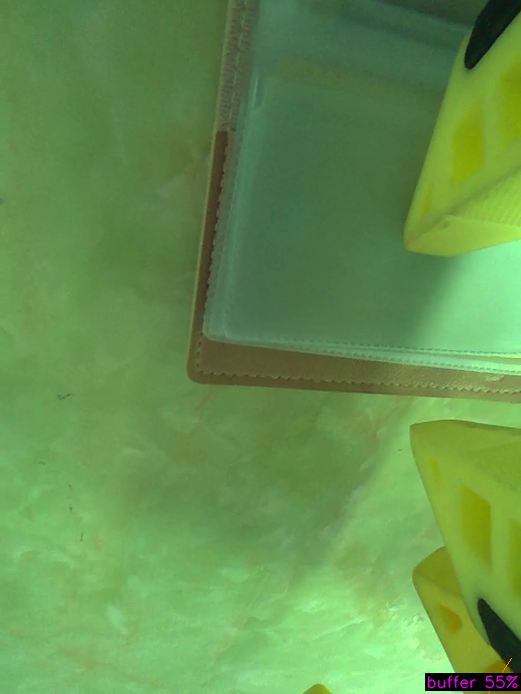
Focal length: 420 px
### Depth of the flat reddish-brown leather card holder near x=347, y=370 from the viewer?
Maybe 4.7 inches.

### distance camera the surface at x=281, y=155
I'd estimate 3.3 inches.

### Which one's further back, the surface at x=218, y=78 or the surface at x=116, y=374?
The surface at x=116, y=374, it's more distant.

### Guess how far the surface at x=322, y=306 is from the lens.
Estimated at 4.1 inches.

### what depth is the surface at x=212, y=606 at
It's about 7.6 inches away.

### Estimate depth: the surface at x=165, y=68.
Maybe 3.0 inches.

